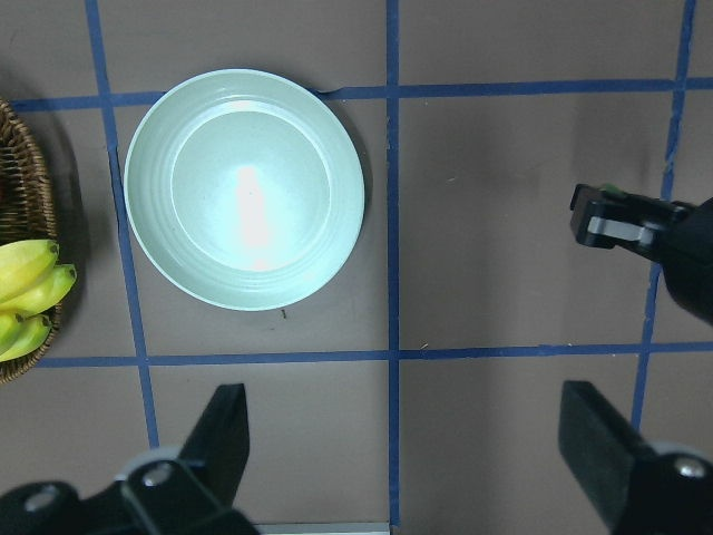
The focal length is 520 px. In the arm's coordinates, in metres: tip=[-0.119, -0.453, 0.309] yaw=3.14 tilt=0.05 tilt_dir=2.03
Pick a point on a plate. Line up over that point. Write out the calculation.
Plate: pixel (243, 181)
Going straight down, the gripper lands at: (378, 223)
Gap right in the picture: about -0.114 m
Gap up in the picture: about 0.040 m
Picture right, in the arm's axes = (cos(yaw), sin(yaw)) = (cos(3.14), sin(3.14)) = (-1.000, 0.002)
Picture up, in the arm's axes = (-sin(yaw), cos(yaw)) = (-0.002, -1.000)
Move = gap right * picture right + gap up * picture up = -0.114 * (-1.000, 0.002) + 0.040 * (-0.002, -1.000) = (0.114, -0.040) m
Target = tip + move = (-0.119, -0.453) + (0.114, -0.040) = (-0.005, -0.493) m
Length of the move = sqrt(0.114^2 + (-0.040)^2) = 0.121 m
Lined up already (within 0.02 m)? 0.121 >= 0.02, so no
